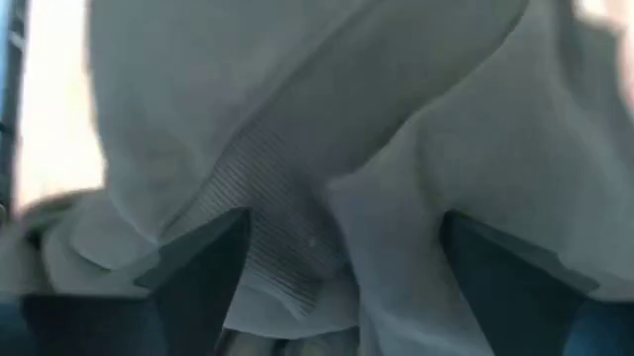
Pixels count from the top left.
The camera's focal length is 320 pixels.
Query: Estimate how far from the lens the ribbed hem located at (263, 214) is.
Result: Roughly 4.4 in.
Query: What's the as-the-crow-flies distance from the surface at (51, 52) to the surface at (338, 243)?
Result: Somewhere around 10.5 in.
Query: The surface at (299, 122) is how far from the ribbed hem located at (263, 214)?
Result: Straight line: 1.4 in.
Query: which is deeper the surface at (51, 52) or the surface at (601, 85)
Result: Looks like the surface at (51, 52).
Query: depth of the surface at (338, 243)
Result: Approximately 4.5 in.
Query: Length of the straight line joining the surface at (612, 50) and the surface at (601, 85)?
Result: About 0.7 in apart.
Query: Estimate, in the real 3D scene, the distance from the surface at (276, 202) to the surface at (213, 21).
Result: I'd say 2.8 in.
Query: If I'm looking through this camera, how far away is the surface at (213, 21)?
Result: It's roughly 4.6 in from the lens.
